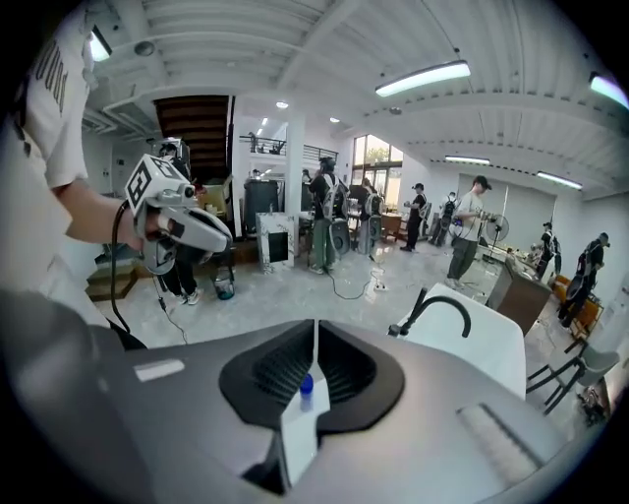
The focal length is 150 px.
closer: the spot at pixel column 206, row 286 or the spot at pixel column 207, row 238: spot at pixel column 207, row 238
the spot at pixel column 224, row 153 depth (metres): 2.71
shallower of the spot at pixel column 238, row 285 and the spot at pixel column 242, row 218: spot at pixel column 238, row 285
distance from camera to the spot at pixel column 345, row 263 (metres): 2.60
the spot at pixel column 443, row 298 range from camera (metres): 0.42
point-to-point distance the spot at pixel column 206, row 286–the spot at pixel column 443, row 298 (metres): 2.28
